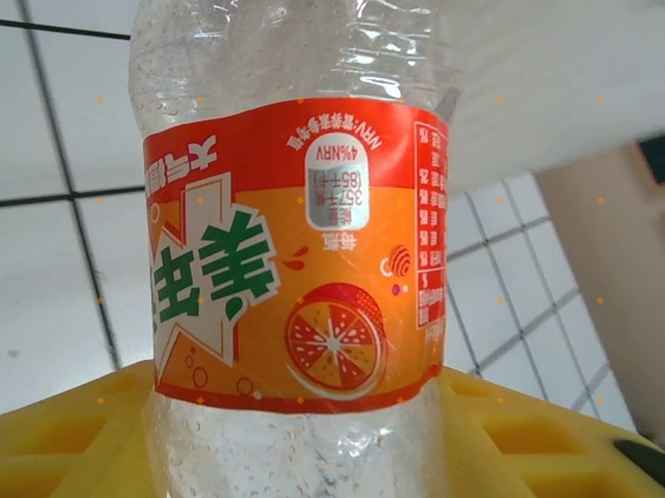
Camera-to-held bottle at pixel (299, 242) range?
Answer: It's 64 millimetres away.
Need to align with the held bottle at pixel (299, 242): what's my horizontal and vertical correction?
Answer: The offset is 1 millimetre right and 41 millimetres up.
